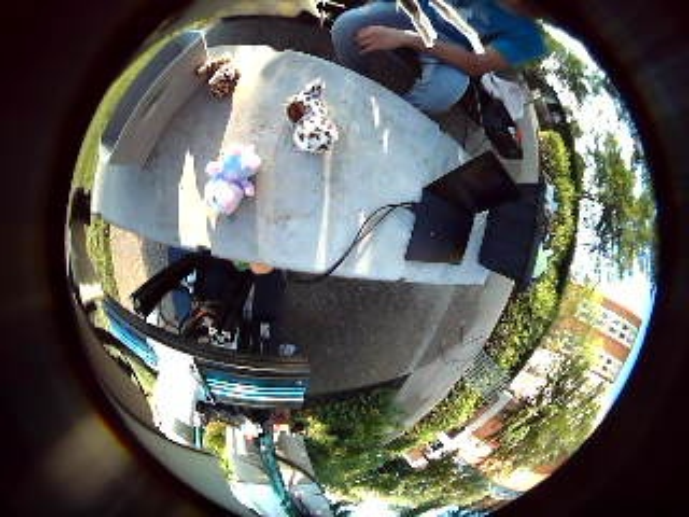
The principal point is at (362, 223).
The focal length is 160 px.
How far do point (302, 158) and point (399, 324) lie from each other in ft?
4.743

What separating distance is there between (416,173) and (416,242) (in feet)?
0.735

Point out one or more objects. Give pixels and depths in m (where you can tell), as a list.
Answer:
- teal slatted bench (242, 384)
- black-and-white spotted plush (315, 121): 0.264 m
- pale table (367, 173): 0.415 m
- black case (517, 233)
- brown plush (218, 78)
- open black laptop (457, 216): 0.584 m

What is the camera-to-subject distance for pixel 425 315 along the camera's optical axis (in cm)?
145.9

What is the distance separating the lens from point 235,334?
0.259m

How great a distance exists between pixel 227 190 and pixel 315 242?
23.5 centimetres

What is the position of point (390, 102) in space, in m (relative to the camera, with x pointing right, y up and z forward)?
(0.095, 0.424, 0.400)

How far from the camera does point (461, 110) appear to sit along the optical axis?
1094mm

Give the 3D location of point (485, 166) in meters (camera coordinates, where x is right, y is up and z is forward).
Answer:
(0.332, 0.192, 0.337)

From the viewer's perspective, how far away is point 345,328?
1.115 meters

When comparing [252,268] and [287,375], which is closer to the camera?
[287,375]

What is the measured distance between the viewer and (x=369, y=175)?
419mm

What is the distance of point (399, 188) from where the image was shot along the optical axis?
0.464 meters

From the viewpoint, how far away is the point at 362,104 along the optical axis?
0.369 metres

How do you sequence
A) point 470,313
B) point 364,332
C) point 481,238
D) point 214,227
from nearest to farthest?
point 214,227, point 481,238, point 364,332, point 470,313

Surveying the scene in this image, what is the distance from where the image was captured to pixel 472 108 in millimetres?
1003

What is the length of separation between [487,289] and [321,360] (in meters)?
2.464

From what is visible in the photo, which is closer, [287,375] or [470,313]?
[287,375]
